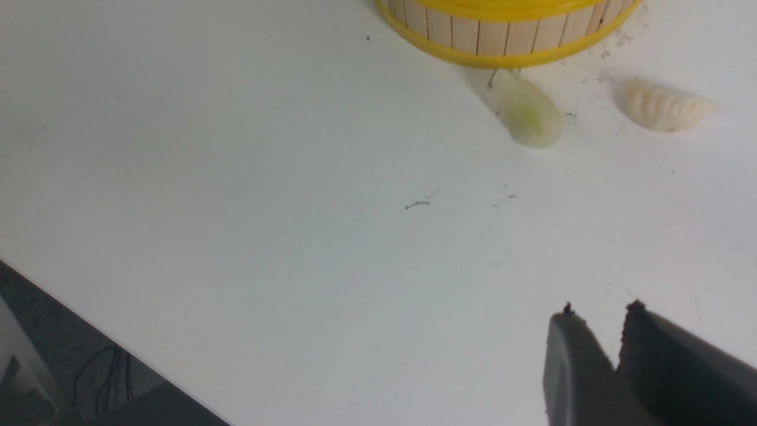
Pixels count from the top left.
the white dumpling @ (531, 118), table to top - 0.9 inches
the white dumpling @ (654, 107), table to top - 1.0 inches
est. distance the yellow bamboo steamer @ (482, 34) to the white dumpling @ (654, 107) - 4.7 inches
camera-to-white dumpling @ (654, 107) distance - 13.6 inches
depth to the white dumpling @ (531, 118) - 13.9 inches
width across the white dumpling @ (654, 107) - 1.1 inches
